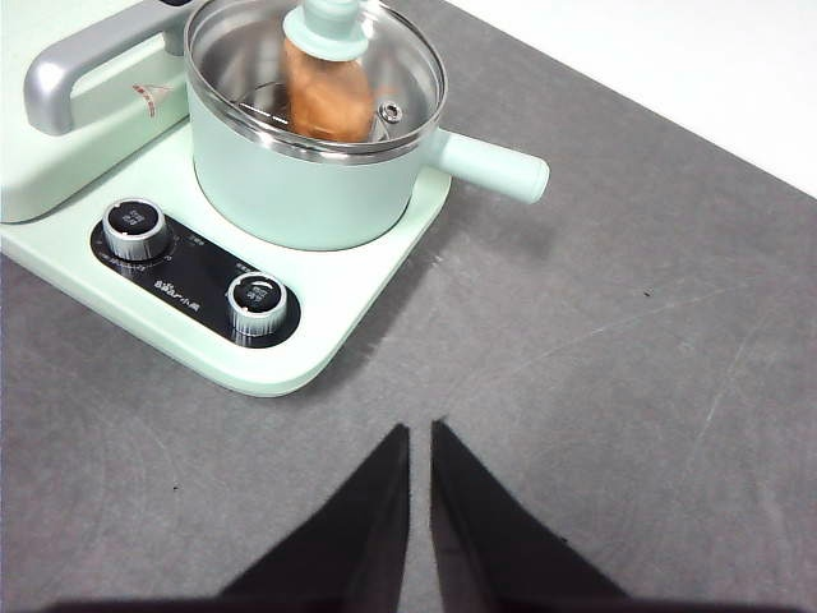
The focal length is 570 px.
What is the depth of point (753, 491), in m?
0.437
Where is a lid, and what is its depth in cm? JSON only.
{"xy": [264, 73], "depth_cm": 39.3}
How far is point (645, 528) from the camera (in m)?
0.398
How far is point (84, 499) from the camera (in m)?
0.317
